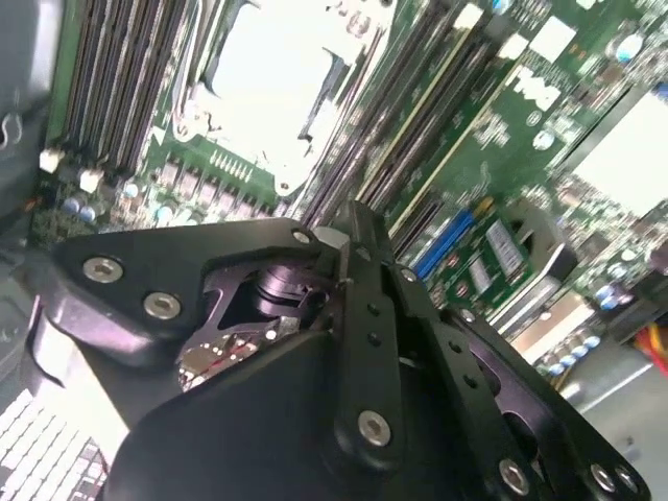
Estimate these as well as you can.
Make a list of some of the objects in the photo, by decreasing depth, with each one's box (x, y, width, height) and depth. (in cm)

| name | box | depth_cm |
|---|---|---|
| black memory slot | [302, 3, 141, 222] | 21.2 |
| red and yellow wire | [635, 324, 33, 53] | 20.7 |
| blue expansion slot | [414, 210, 61, 70] | 20.6 |
| black memory slot | [391, 191, 53, 68] | 20.5 |
| black memory slot | [116, 1, 60, 170] | 20.1 |
| green expansion card | [31, 0, 637, 338] | 19.2 |
| black memory slot | [97, 2, 61, 156] | 18.9 |
| black memory slot | [81, 2, 39, 146] | 18.7 |
| black memory slot | [358, 10, 101, 192] | 18.3 |
| black memory slot | [104, 1, 61, 166] | 18.2 |
| black memory slot | [119, 1, 67, 172] | 18.0 |
| black memory slot | [66, 0, 39, 147] | 18.0 |
| black memory slot | [72, 0, 41, 149] | 18.0 |
| black memory slot | [366, 35, 134, 177] | 17.9 |
| black memory slot | [88, 0, 44, 158] | 17.6 |

